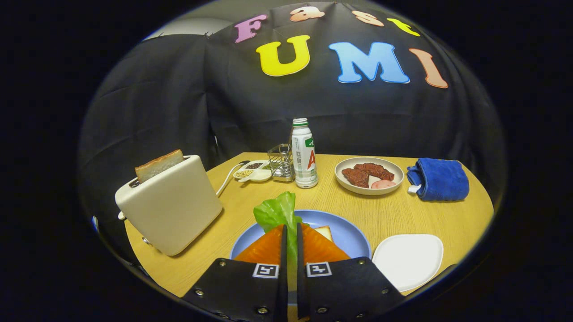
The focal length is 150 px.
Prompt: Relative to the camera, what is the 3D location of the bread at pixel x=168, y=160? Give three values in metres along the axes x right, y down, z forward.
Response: (-0.222, -0.013, 0.196)

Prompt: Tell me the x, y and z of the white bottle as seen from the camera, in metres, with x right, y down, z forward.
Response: (0.029, -0.068, 0.340)

